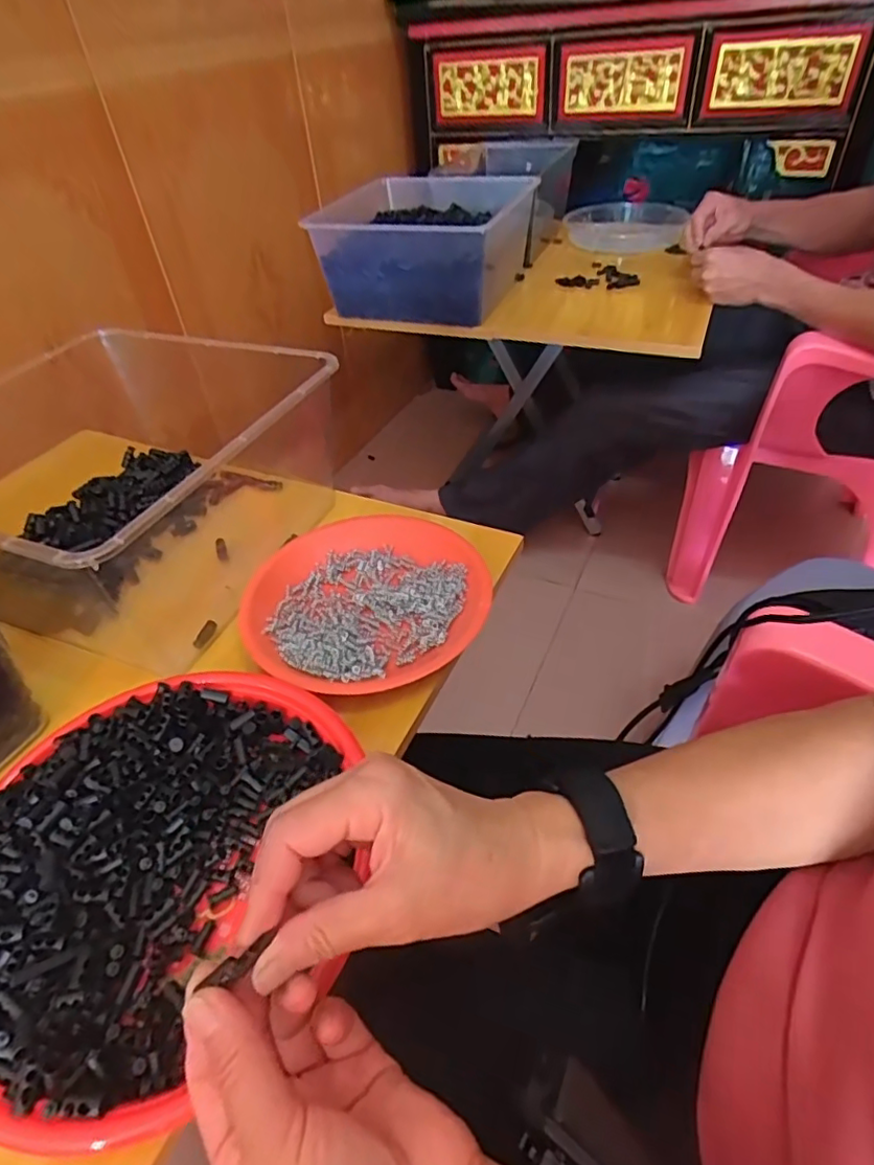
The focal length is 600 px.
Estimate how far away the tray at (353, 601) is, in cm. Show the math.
Endpoints: (240, 604), (491, 604)
Physical size: about 20.4 cm
Size in pixels = 491 - 240 = 251 px
Depth = focal length * physical size / size in pixels = 600 * 20.4 / 251 = 48.8 cm
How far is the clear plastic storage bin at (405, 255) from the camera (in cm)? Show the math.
Endpoints: (300, 222), (529, 230)
Physical size: about 37.9 cm
Size in pixels = sqrt((529 - 300)^2 + (230 - 222)^2) = 229 px
Depth = focal length * physical size / size in pixels = 600 * 37.9 / 229 = 99.3 cm
